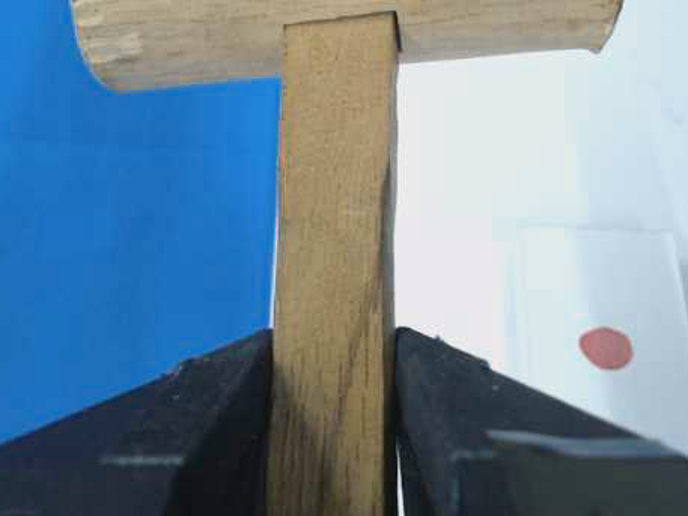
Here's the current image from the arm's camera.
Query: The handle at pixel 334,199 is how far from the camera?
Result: Close to 5.5 inches.
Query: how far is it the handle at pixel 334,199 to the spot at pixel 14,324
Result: I get 9.2 inches.
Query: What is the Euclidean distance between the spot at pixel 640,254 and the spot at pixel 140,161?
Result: Close to 7.5 inches.
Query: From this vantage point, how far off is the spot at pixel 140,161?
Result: That's 15.1 inches.
